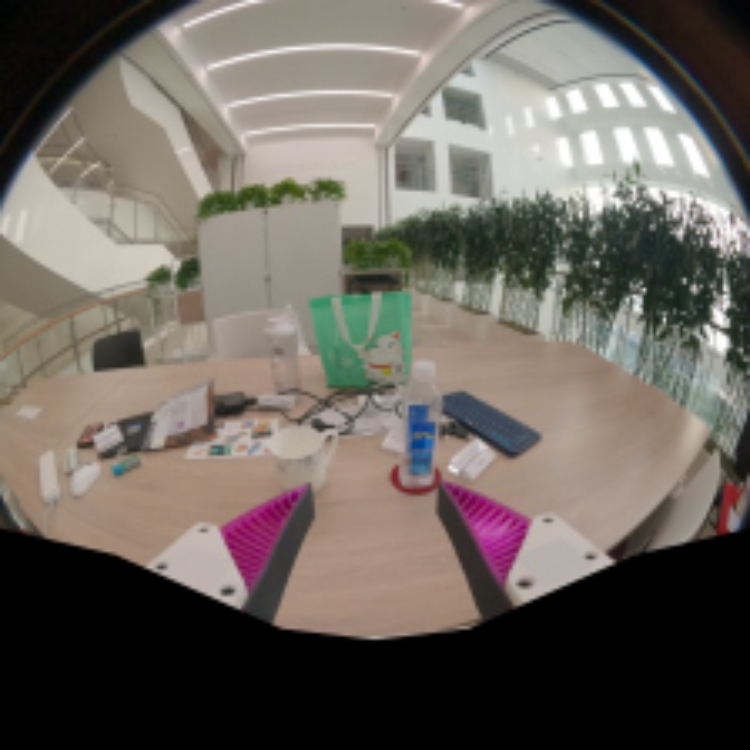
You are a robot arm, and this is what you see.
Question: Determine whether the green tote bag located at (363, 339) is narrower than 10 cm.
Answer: no

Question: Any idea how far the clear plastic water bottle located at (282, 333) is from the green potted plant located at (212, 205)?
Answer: ~284.8 cm

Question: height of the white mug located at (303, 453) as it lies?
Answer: ~9.5 cm

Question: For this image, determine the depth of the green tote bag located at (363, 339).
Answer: ~76.0 cm

